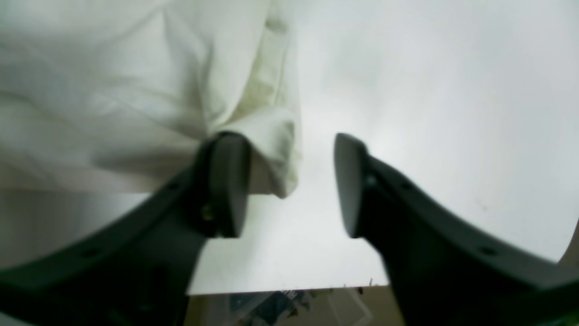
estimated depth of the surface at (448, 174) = 23.4 centimeters
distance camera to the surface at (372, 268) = 23.4 centimeters
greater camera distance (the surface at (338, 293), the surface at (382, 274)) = the surface at (338, 293)
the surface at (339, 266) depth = 22.6 centimeters
